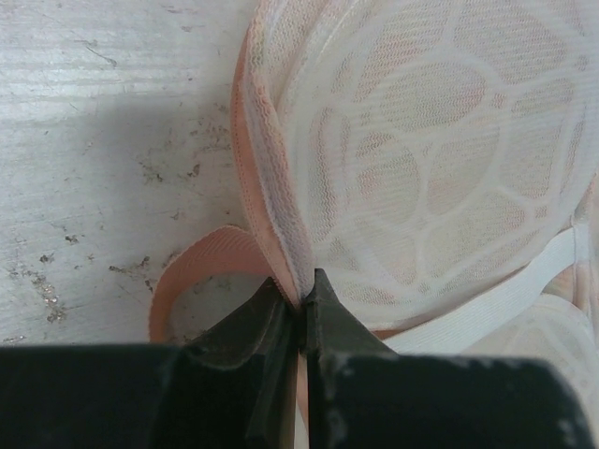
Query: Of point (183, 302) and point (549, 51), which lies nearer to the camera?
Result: Looks like point (183, 302).
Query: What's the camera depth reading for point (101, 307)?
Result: I'd say 136 mm.
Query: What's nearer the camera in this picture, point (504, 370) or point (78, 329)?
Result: Point (504, 370) is in front.
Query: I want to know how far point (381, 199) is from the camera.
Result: Estimated at 170 mm.
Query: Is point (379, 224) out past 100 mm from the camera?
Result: yes
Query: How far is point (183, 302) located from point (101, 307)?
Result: I'd say 27 mm.
